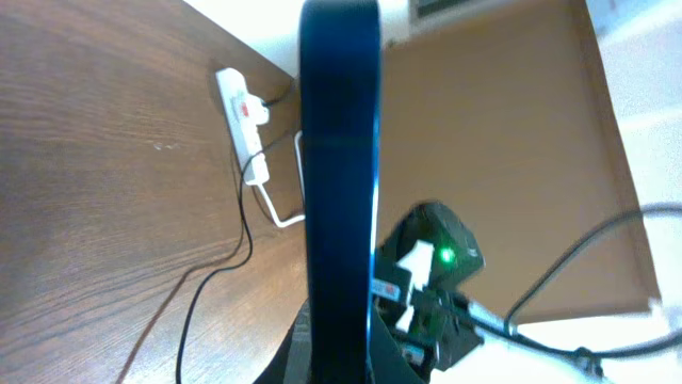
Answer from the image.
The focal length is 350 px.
closer one (pixel [452, 125], pixel [204, 85]): Pixel [204, 85].
3D dist pixel [150, 296] to pixel [259, 149]: 12.9 inches.
viewer distance to pixel [259, 149]: 24.4 inches.
pixel [293, 35] or pixel [59, 277] nearer camera: Pixel [59, 277].
pixel [122, 356] depth value: 12.1 inches.
pixel [150, 296] depth: 13.9 inches.
straight-line distance pixel [59, 277] to pixel [122, 356]: 3.6 inches.
dist pixel [452, 125] to pixel [204, 85]: 25.2 inches.
